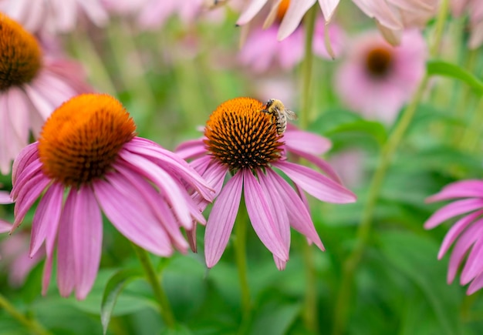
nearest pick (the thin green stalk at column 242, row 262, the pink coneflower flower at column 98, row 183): the pink coneflower flower
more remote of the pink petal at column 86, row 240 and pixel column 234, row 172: pixel column 234, row 172
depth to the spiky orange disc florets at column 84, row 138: 0.263 metres
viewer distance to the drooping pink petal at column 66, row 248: 0.250 metres
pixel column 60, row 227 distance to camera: 0.253 metres
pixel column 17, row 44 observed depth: 0.338 metres
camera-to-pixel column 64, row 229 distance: 0.253 metres
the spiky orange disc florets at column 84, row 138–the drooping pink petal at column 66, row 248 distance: 0.041 metres
